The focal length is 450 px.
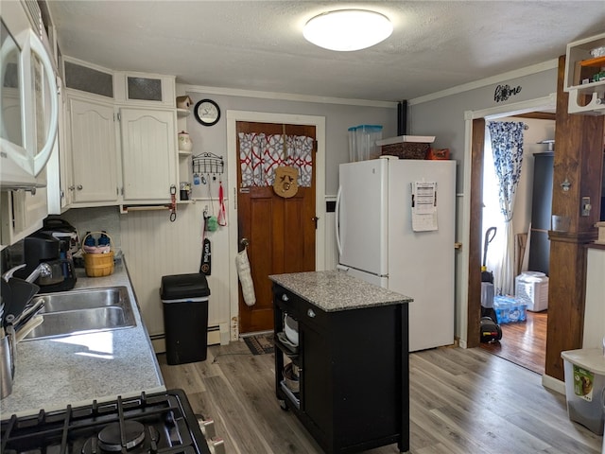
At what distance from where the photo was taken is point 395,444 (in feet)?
8.18

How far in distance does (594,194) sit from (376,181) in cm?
152

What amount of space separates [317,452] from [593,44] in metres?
2.89

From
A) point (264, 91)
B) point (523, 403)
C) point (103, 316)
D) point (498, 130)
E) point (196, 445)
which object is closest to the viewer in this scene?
point (196, 445)

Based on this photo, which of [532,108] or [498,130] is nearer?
[532,108]

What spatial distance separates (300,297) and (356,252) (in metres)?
1.63

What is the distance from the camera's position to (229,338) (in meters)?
4.17

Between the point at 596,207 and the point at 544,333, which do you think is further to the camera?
the point at 544,333

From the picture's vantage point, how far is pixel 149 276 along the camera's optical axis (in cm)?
386

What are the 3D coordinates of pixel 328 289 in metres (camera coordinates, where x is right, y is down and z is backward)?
(0.15, 0.35, -2.51)

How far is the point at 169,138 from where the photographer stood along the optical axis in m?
3.50

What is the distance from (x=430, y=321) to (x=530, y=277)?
6.44 feet

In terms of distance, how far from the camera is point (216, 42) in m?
2.66

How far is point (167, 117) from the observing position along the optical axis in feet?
11.4

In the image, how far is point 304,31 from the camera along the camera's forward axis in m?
2.36

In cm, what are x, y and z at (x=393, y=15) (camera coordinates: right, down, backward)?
(46, -107, -226)

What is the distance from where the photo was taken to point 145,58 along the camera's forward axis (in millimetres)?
2984

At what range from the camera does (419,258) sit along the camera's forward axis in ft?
12.6

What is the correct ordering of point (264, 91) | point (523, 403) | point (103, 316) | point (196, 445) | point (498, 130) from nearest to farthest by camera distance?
point (196, 445), point (103, 316), point (523, 403), point (264, 91), point (498, 130)

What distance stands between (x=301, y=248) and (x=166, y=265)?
50.3 inches

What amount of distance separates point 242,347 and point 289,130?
207cm

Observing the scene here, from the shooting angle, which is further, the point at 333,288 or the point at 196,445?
the point at 333,288

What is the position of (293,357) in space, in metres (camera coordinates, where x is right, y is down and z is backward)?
(-0.05, 0.76, -2.61)
